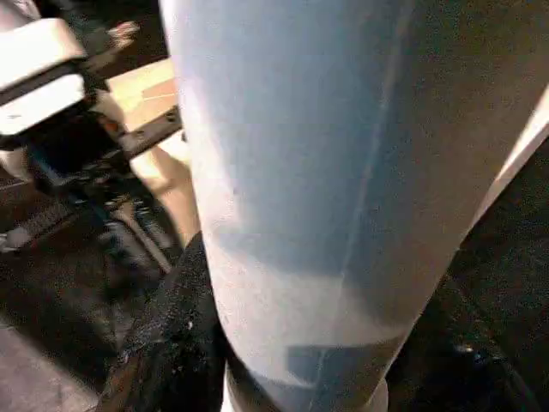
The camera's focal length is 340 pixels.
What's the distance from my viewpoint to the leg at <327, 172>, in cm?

I'd estimate 4.5 centimetres.

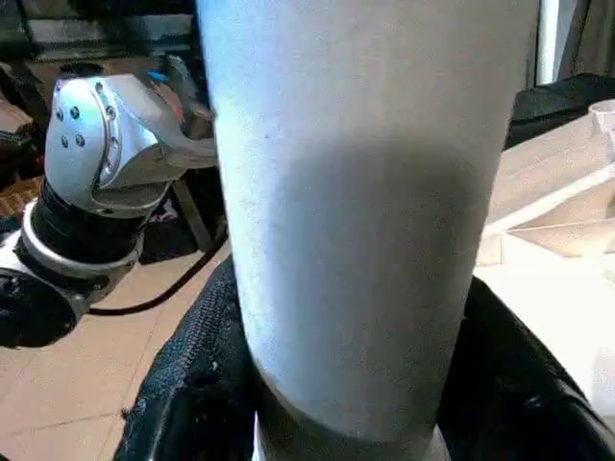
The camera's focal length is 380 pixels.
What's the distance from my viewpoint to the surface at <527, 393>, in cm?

I'd estimate 6.1 centimetres.

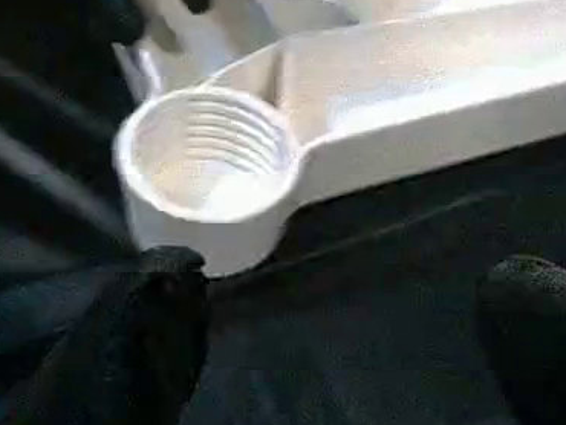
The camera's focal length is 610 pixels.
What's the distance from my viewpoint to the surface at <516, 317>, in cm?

I'd estimate 8.7 centimetres.

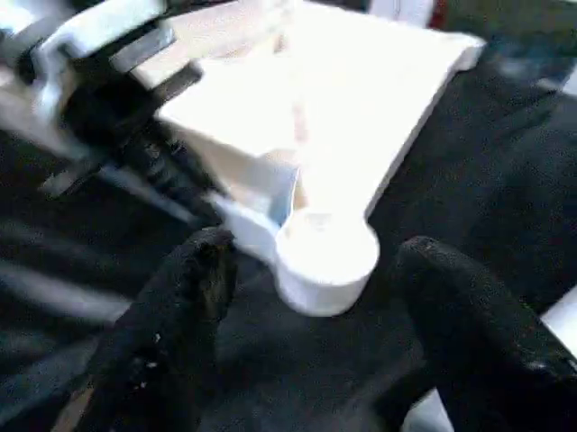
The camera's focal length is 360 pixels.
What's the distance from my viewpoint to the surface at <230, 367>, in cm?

I'd estimate 18.1 centimetres.

